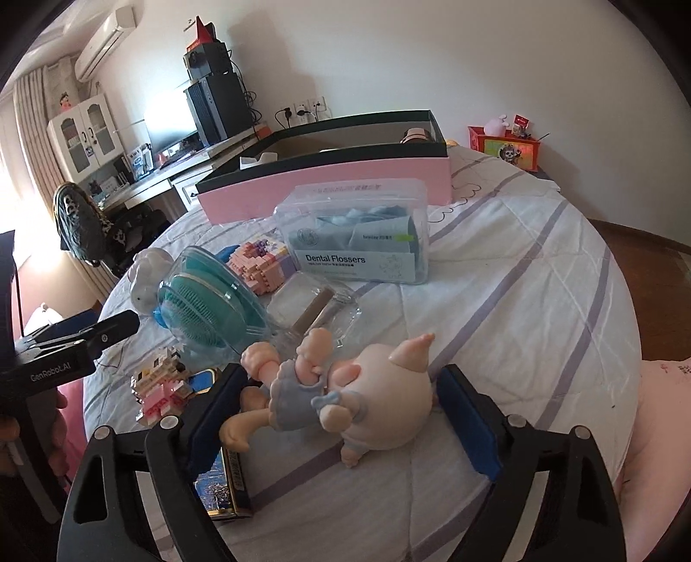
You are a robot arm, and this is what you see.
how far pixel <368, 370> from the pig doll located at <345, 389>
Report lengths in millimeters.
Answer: It's about 10 millimeters.
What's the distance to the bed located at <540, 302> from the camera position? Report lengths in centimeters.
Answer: Close to 12.3 centimeters.
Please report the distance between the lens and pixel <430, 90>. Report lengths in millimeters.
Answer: Somewhere near 969 millimeters.
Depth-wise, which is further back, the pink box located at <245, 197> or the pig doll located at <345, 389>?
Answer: It would be the pink box.
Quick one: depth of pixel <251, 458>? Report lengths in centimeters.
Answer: I'd estimate 10.1 centimeters.
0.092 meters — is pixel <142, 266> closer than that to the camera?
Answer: no
